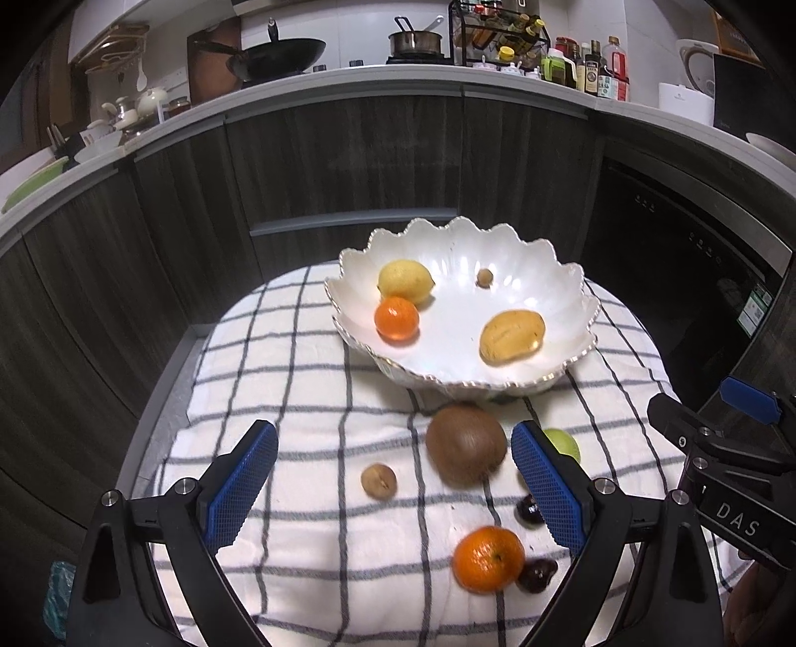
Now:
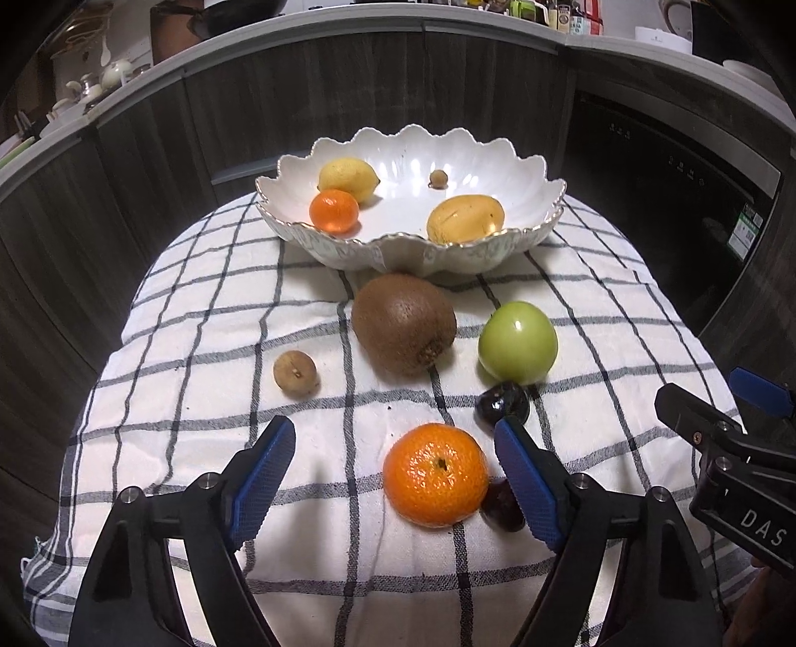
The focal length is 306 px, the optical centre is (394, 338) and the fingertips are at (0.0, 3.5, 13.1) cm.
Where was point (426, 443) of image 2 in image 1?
[487, 542]
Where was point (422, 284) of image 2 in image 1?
[483, 418]
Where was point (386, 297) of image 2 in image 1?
[458, 432]
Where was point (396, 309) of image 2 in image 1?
[467, 445]
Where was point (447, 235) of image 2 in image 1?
[497, 353]
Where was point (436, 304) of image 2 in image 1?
[495, 437]
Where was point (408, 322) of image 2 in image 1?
[476, 455]
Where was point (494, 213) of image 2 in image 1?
[537, 332]
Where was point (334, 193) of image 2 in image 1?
[397, 303]
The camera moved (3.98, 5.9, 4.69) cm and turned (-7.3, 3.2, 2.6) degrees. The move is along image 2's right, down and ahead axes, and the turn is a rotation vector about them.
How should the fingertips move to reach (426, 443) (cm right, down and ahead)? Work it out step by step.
In image 1: (487, 542)
Lens distortion: too large to triangulate
Depth by eye ≈ 12.1 cm
Right of the camera ≈ 1.3 cm
Down from the camera ≈ 4.3 cm
Offset = (right, down, depth) - fingertips = (1.3, 4.3, 12.1) - (0.0, 3.5, 13.1) = (1.3, 0.8, -1.0) cm
Is that point where the fingertips would close? yes
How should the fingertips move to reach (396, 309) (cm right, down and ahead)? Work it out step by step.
In image 1: (467, 445)
Lens distortion: too large to triangulate
Depth by eye ≈ 15.9 cm
Right of the camera = (x - centre x) * depth / focal length = (396 - 394) * 15.9 / 306 = 0.1 cm
Down from the camera = (y - centre y) * depth / focal length = (309 - 338) * 15.9 / 306 = -1.5 cm
Offset = (right, down, depth) - fingertips = (0.1, -1.5, 15.9) - (0.0, 3.5, 13.1) = (0.1, -5.0, 2.8) cm
Is that point where the fingertips would close? no
